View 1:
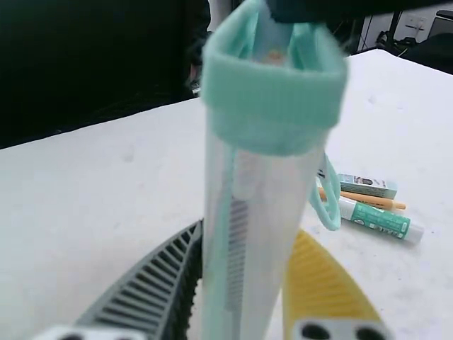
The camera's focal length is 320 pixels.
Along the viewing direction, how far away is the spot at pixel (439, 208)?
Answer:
approximately 12.0 inches
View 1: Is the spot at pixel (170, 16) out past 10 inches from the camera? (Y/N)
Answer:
Y
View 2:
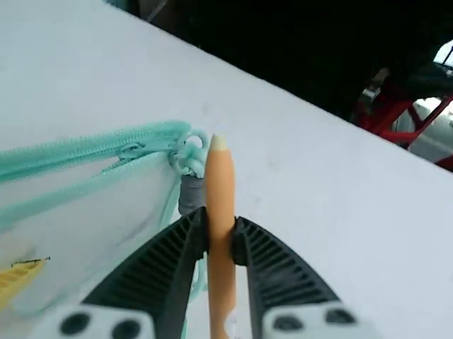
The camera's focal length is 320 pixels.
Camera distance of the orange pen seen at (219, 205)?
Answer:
approximately 5.1 inches
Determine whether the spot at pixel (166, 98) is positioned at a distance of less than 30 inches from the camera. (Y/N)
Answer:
Y
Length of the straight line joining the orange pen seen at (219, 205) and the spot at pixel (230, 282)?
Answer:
approximately 1.4 inches
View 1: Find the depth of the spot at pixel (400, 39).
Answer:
approximately 83.9 inches
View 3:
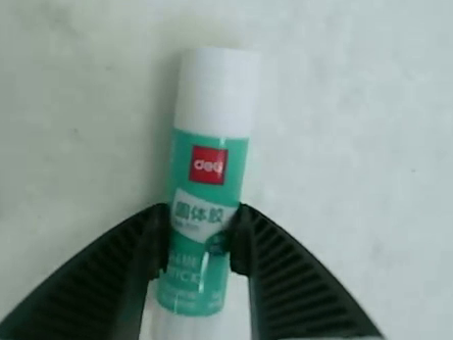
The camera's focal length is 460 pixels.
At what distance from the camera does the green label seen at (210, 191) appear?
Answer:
approximately 4.8 inches
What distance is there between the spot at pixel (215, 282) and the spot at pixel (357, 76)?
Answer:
approximately 3.0 inches
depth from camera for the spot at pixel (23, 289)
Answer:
approximately 5.7 inches
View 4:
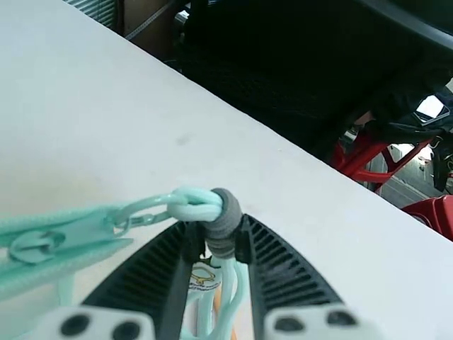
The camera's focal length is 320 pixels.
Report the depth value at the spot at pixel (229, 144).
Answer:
approximately 15.5 inches
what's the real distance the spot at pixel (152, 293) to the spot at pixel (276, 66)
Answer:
approximately 21.3 inches
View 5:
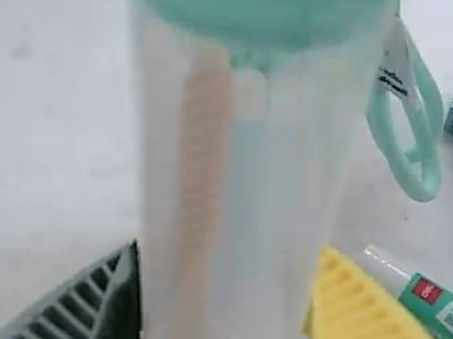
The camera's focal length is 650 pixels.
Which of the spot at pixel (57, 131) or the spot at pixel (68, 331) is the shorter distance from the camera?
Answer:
the spot at pixel (68, 331)
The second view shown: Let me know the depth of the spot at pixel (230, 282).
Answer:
approximately 5.5 inches
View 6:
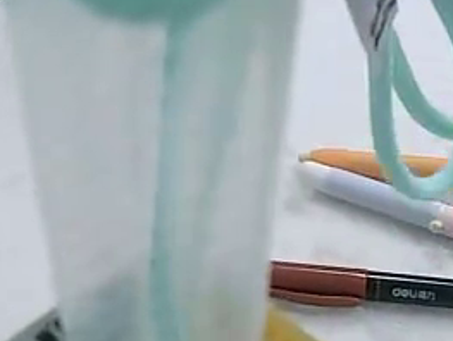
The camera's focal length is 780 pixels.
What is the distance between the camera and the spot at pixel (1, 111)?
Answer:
approximately 15.2 inches
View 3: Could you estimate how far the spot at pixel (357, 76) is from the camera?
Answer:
approximately 5.7 inches
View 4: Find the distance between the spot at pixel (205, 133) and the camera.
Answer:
approximately 15.5 inches
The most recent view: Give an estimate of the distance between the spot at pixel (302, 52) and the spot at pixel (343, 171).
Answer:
approximately 4.1 inches
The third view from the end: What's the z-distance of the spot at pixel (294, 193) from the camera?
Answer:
approximately 15.1 inches
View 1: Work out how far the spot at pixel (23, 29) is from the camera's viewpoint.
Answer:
approximately 18.9 inches
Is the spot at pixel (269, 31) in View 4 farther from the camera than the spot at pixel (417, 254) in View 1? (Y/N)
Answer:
Y
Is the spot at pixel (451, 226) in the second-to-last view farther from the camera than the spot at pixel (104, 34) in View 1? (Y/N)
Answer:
N
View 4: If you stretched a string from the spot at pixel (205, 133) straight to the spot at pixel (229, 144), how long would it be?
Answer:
approximately 1.3 inches
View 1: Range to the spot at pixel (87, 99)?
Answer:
approximately 23.7 inches
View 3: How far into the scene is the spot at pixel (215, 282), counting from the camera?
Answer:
approximately 5.1 inches
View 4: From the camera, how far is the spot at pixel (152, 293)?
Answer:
approximately 3.4 inches
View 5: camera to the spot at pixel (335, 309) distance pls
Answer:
approximately 4.6 inches
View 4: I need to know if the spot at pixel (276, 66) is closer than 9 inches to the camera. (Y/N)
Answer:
N
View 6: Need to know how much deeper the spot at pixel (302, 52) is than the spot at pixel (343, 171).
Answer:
approximately 3.2 inches
